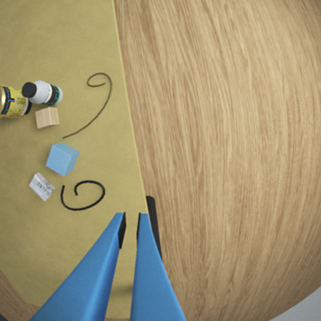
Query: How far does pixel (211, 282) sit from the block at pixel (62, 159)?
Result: 181.2 cm
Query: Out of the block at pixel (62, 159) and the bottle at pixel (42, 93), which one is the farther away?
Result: The block
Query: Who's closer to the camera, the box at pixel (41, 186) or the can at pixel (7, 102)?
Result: The can
